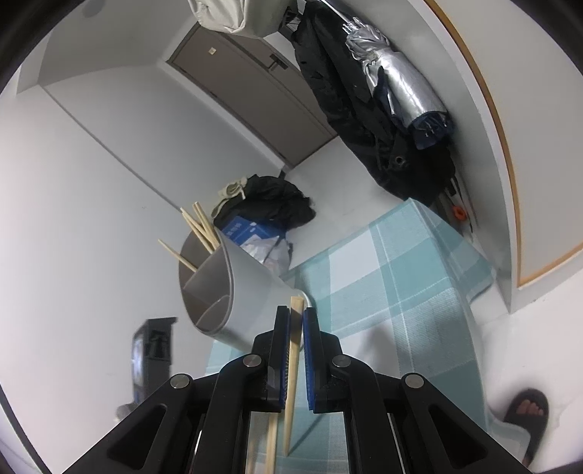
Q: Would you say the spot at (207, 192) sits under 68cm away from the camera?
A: no
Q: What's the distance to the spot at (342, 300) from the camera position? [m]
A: 0.271m
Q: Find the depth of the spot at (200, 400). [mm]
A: 59mm
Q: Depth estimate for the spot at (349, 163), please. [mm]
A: 1609mm
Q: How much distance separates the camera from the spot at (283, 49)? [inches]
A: 68.4in
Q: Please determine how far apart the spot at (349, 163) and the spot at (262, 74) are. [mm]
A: 1357mm
